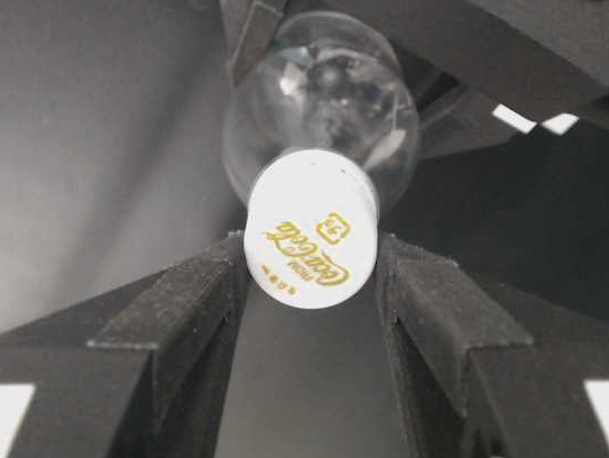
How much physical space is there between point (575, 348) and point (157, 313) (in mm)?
55

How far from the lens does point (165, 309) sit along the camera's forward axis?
105 mm

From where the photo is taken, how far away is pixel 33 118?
36.0cm

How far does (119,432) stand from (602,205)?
0.33 meters

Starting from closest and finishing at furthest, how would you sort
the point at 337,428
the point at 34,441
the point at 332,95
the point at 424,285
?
the point at 34,441
the point at 424,285
the point at 332,95
the point at 337,428

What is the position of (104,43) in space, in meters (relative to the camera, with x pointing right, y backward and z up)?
(-0.095, -0.345, 0.088)

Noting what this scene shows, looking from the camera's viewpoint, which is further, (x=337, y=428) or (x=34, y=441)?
(x=337, y=428)

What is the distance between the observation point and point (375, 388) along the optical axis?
40.8 centimetres

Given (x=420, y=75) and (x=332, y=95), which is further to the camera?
(x=420, y=75)

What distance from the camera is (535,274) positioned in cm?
38.0

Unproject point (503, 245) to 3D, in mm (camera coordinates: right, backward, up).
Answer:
(102, -375, -8)

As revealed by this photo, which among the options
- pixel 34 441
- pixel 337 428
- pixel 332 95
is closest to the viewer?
pixel 34 441

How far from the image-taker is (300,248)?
16.3cm

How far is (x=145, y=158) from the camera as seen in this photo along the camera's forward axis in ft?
1.20

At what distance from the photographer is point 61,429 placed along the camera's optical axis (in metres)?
0.08

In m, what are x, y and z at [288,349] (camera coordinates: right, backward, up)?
(-0.009, -0.401, -0.066)

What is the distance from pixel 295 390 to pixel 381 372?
5.0cm

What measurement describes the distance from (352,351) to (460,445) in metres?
0.30

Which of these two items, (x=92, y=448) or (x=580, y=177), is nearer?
(x=92, y=448)

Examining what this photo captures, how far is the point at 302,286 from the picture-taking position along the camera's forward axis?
16.6cm

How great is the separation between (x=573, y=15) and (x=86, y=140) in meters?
0.27

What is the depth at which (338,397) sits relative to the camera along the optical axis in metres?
0.41

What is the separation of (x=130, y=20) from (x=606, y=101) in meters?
0.24
